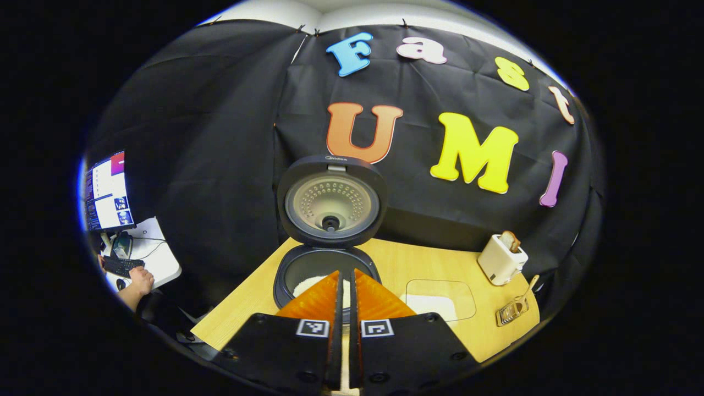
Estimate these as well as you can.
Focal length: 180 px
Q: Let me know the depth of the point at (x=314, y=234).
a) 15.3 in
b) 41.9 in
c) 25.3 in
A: a
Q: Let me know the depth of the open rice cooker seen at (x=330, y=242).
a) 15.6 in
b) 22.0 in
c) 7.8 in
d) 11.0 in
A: a
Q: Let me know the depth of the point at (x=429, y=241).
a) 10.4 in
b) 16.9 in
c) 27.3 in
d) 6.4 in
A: c
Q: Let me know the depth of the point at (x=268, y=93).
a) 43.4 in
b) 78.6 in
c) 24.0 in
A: c
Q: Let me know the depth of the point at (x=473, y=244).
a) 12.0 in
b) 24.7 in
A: b
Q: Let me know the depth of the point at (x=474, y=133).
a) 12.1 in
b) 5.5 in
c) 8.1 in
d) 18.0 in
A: d
